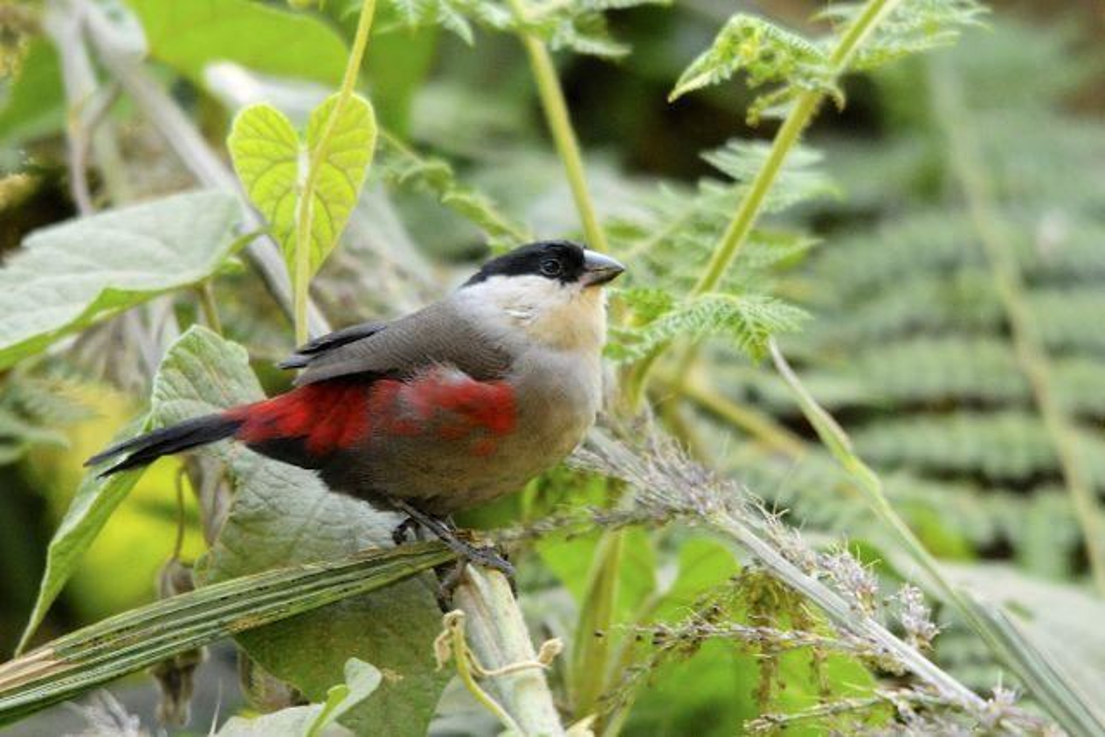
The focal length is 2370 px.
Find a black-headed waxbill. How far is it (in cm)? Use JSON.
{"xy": [435, 392], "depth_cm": 45.4}
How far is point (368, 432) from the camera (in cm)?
45.4
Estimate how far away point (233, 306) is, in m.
0.580
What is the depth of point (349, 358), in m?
0.452
